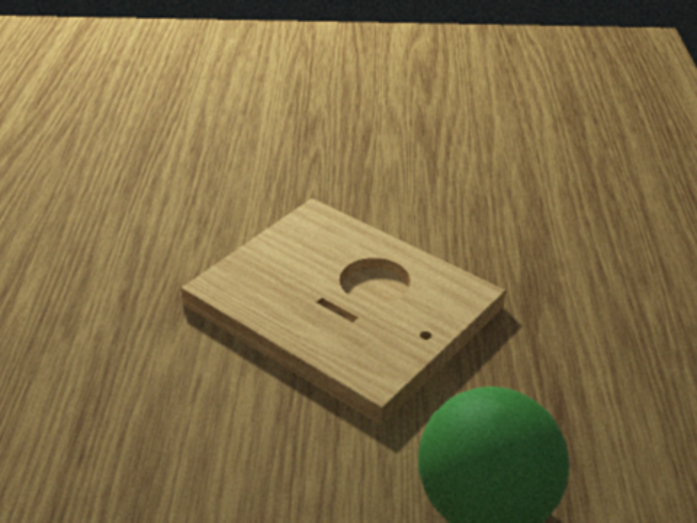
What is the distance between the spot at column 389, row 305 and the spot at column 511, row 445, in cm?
15.8

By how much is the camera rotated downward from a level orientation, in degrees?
39

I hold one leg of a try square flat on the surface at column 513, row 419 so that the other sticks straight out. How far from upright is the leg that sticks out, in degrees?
10

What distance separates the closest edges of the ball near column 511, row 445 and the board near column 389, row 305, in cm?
3.8

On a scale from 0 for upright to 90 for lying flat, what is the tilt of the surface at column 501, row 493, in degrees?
27

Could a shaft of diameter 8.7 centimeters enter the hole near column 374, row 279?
No

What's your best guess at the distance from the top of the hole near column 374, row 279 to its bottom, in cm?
0.9

